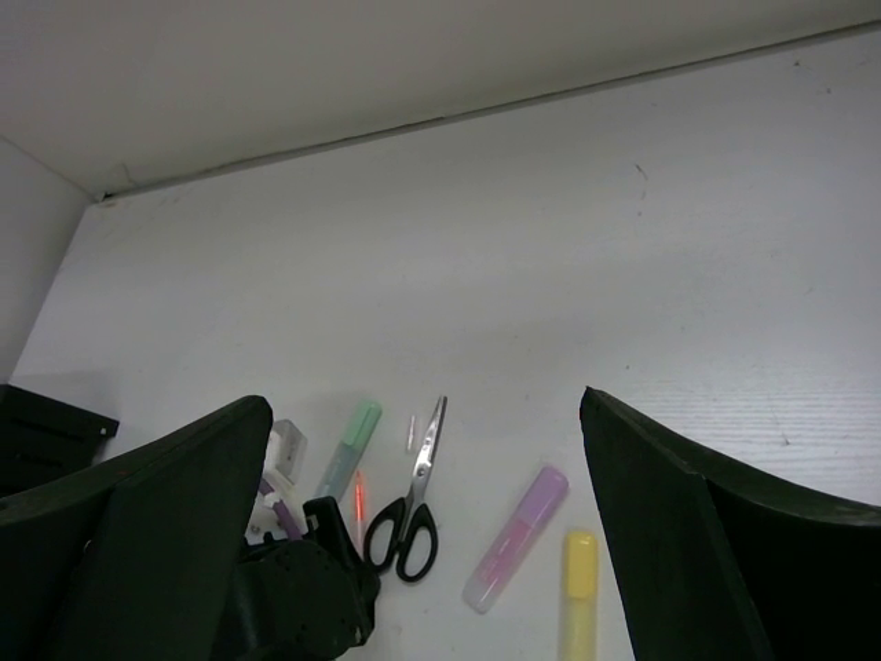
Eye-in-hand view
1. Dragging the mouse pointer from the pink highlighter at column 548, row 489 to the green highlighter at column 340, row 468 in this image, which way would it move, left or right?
left
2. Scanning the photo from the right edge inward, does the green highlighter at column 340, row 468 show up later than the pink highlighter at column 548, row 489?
yes
